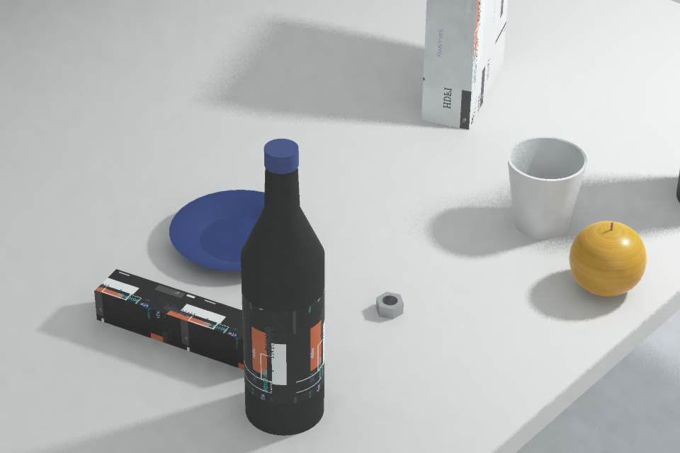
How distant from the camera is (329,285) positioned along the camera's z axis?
1.848 m

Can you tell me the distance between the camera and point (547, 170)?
1.940 metres

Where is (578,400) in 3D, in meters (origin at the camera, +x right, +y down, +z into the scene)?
(0.368, 0.270, 2.716)

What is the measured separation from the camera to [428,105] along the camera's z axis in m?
2.092

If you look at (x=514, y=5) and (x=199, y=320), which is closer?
(x=199, y=320)

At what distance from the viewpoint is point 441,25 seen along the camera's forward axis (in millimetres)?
2023

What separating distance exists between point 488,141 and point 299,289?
57.4 centimetres

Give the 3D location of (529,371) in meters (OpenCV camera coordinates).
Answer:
(0.188, 0.143, 1.740)

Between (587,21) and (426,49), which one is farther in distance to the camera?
(587,21)

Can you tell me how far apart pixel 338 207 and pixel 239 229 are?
119mm

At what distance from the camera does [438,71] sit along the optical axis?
206.1 cm

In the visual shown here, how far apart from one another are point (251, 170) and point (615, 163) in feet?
1.385

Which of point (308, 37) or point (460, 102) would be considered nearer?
point (460, 102)

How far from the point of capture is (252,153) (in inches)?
80.63

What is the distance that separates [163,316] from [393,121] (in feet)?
1.584

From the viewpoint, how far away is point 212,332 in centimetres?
172.8

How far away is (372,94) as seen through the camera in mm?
2156
